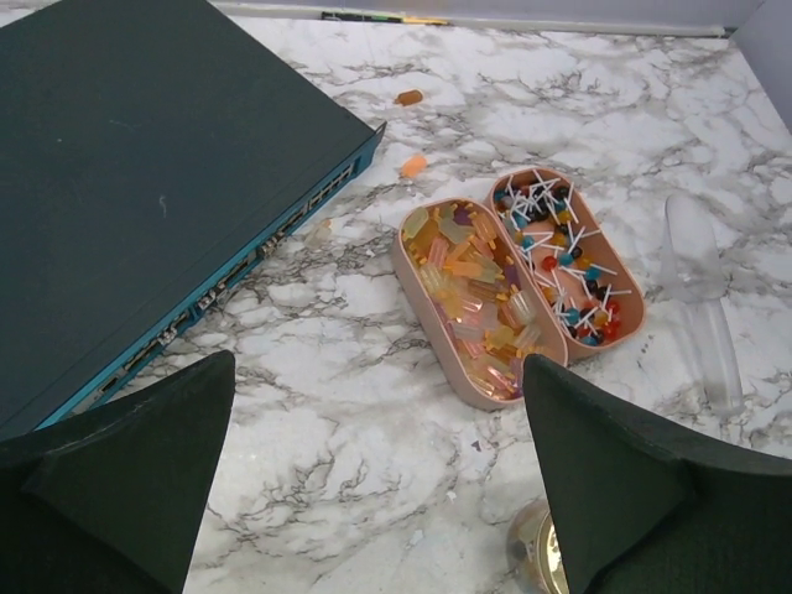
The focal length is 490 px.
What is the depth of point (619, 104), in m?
0.623
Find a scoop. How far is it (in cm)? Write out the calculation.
Pixel: (691, 272)
Opposite edges: (671, 196), (729, 415)
Size in pixels = √((729 − 671)² + (415 − 196)²) = 227 px
Physical size ≈ 25.6 cm
Distance = focal length × physical size ÷ size in pixels = 490 × 25.6 ÷ 227 = 55.3 cm
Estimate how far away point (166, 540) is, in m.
0.105
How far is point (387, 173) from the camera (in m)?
0.496
